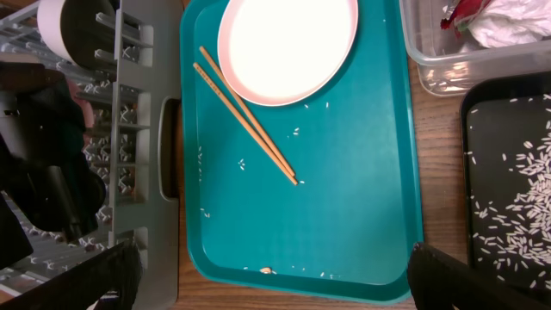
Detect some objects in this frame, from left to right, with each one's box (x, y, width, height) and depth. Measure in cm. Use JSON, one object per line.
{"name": "gray dish rack", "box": [0, 0, 183, 309], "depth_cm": 37.9}
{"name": "teal tray", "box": [181, 0, 242, 304], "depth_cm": 30.9}
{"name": "white oval plate", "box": [218, 0, 140, 106], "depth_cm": 36.2}
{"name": "clear plastic container", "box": [399, 0, 152, 96], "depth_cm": 19.9}
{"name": "black tray", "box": [460, 72, 91, 233], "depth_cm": 25.1}
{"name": "white crumpled plastic", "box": [468, 0, 83, 47], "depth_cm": 23.2}

